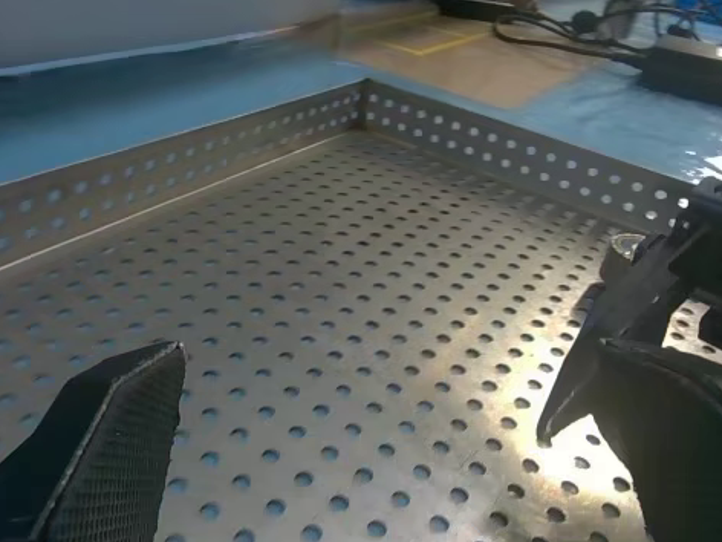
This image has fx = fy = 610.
Q1. From this vantage point, how far off is the steel tray at (x=340, y=397)?
A1. 23.1cm

Q2. The surface at (x=13, y=236) is how far from the camera?
A2. 27.0cm

Q3. Measure how far the surface at (x=626, y=409) and the steel tray at (x=340, y=397) are from each other.
A3. 15.0cm

Q4. What is the true 3D distance from the surface at (x=196, y=418) to the surface at (x=257, y=135)?
A4. 23.0cm

Q5. Say which is more distant from the camera: the surface at (x=626, y=409) or the surface at (x=367, y=438).
A5. The surface at (x=367, y=438)

Q6. What depth does the camera see the surface at (x=640, y=55) at?
A6. 79.6cm

Q7. If you measured straight from the surface at (x=640, y=55) to the surface at (x=603, y=267) with a ruler, what would you get?
A7. 58.2cm

Q8. Report the point-to-point distance between the surface at (x=13, y=236) and the surface at (x=367, y=438).
A8. 19.1cm

